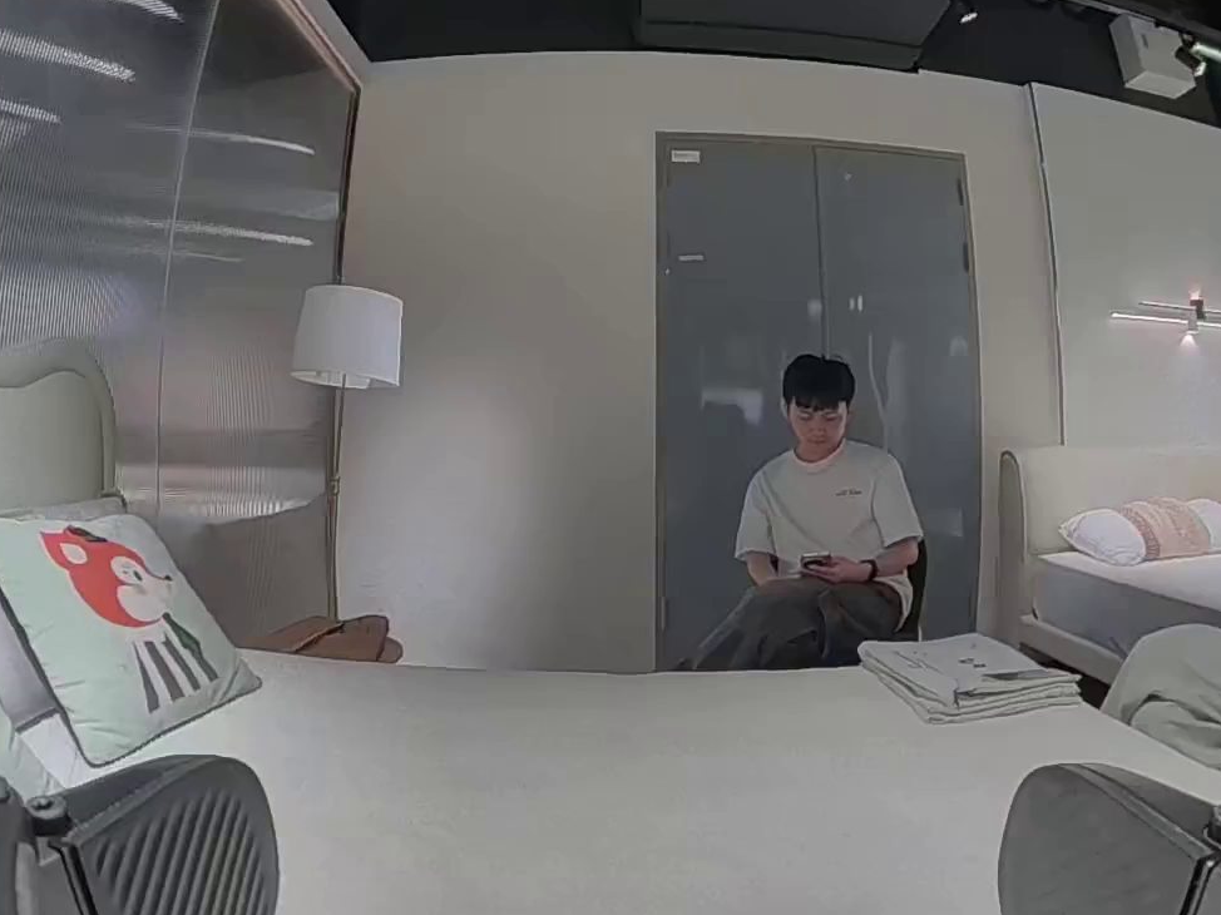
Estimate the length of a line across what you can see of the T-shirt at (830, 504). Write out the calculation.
Real size ≈ 48.3 cm
Opposite edges: (741, 522), (906, 490)
Apparent size = √((906 − 741)² + (522 − 490)²) = 168 px
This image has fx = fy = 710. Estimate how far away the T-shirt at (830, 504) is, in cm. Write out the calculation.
Depth = focal length × real size ÷ apparent size = 710 × 48.3 ÷ 168 = 204.1 cm
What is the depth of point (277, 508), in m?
2.316
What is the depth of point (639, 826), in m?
0.725
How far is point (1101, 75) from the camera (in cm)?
301.3
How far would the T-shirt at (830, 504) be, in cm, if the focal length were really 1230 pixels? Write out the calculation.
Depth = focal length × real size ÷ apparent size = 1230 × 48.3 ÷ 168 = 353.6 cm
